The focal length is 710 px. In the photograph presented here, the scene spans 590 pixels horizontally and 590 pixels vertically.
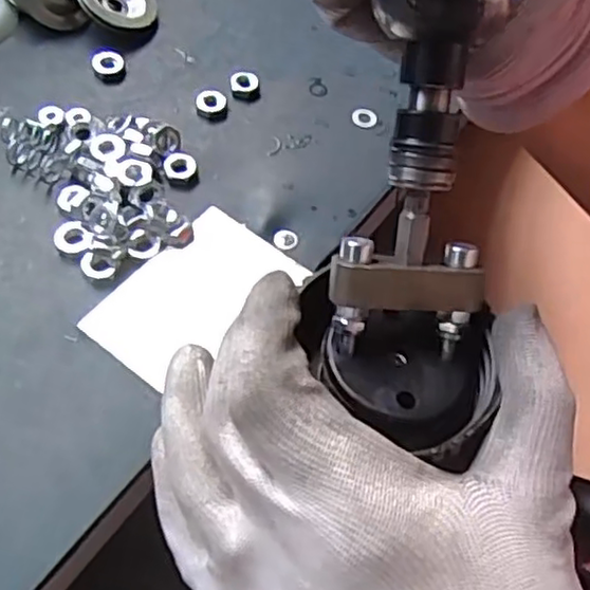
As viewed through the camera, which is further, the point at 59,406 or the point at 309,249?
the point at 309,249

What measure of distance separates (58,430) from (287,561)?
100 mm

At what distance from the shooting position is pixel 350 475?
0.585 ft

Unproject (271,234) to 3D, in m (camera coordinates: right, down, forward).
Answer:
(-0.010, -0.026, 0.298)

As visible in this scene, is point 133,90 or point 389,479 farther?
point 133,90

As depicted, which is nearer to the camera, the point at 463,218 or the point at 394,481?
the point at 394,481

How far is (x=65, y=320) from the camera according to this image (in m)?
0.268

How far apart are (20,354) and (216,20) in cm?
20.3

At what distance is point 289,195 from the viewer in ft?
1.008

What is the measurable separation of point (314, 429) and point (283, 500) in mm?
20

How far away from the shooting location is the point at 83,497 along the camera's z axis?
241mm

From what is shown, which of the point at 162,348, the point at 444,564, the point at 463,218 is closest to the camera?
the point at 444,564

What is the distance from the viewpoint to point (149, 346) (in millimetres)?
262

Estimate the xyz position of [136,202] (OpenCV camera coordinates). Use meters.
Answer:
(-0.065, -0.038, 0.288)

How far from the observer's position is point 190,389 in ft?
0.735

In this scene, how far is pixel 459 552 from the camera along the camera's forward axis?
0.590 feet

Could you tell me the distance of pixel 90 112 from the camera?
318mm

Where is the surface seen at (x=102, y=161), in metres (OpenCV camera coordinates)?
(-0.081, -0.056, 0.295)

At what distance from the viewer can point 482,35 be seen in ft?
0.591

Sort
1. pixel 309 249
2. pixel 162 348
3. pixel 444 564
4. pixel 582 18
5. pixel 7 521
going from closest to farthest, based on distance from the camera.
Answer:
1. pixel 444 564
2. pixel 582 18
3. pixel 7 521
4. pixel 162 348
5. pixel 309 249

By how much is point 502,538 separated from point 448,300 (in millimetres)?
63

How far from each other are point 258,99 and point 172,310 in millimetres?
122
